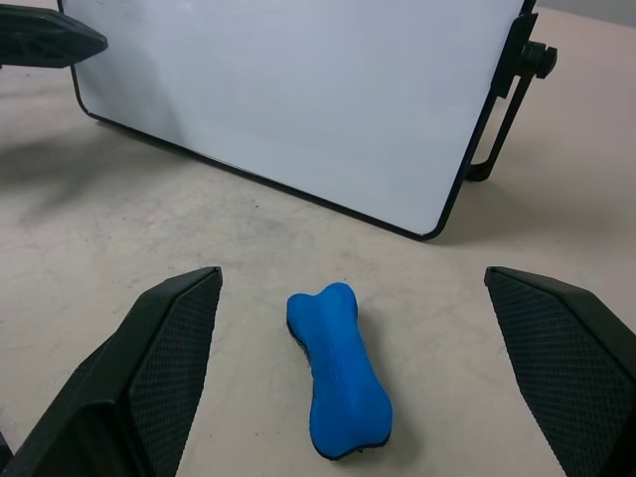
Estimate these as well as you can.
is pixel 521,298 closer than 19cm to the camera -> Yes.
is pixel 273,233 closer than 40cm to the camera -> Yes.
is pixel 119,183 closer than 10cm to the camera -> No.
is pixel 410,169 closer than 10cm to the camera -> No.
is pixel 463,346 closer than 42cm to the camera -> Yes.
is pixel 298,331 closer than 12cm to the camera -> No.
